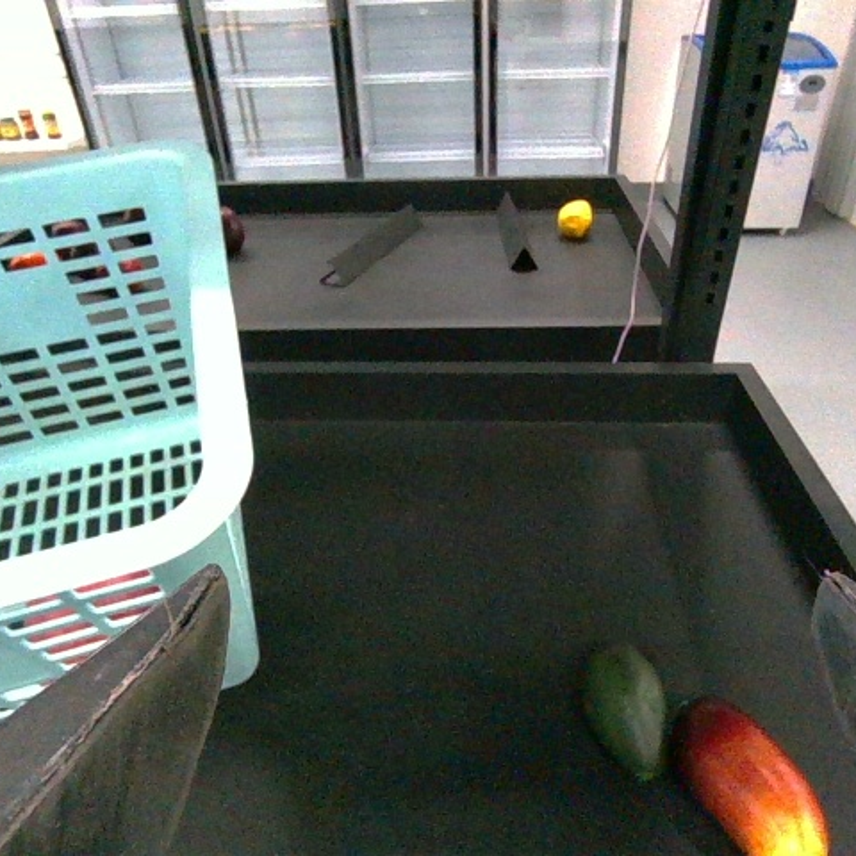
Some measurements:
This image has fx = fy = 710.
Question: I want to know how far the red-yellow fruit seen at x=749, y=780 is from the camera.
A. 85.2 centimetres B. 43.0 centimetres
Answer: B

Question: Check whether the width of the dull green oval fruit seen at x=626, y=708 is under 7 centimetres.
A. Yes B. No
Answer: A

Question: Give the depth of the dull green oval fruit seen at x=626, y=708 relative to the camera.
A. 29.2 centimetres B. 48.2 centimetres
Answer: B

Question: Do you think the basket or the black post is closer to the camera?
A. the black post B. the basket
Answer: B

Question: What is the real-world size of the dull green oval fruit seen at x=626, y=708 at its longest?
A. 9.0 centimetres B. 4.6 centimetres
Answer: A

